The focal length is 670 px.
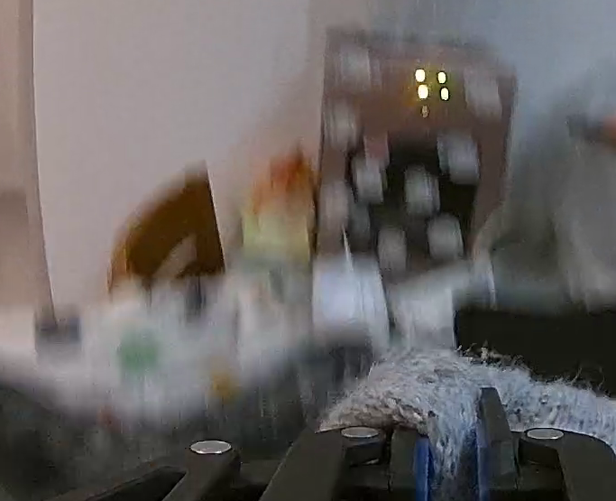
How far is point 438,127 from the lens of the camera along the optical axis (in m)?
0.934

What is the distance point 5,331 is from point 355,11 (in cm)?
83.8

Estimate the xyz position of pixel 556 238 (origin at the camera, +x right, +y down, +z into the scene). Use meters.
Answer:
(0.401, -0.019, 1.046)

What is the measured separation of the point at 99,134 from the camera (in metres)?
1.196

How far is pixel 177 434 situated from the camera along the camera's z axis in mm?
444

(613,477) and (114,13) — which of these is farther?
(114,13)

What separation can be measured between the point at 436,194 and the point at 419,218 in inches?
1.75

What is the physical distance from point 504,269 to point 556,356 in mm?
442

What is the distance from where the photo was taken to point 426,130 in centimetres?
93.7

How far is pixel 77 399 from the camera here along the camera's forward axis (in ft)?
1.416

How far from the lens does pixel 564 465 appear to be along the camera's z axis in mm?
90

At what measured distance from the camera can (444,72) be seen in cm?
90.3

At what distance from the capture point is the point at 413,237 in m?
1.004

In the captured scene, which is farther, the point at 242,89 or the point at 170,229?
the point at 242,89

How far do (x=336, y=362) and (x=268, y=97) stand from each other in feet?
2.358

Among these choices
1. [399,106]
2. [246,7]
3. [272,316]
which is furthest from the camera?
[246,7]

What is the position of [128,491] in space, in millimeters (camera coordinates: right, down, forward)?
(-26, 32, 86)

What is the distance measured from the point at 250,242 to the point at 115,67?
400 millimetres

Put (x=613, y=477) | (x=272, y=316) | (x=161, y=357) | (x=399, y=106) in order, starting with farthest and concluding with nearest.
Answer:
(x=399, y=106), (x=272, y=316), (x=161, y=357), (x=613, y=477)

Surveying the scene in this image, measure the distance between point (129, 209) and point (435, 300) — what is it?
25.33 inches

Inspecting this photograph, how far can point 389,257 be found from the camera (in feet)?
3.337

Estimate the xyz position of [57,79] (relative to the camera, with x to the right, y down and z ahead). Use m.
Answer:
(-0.472, -0.303, 1.162)

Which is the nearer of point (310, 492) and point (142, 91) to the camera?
point (310, 492)
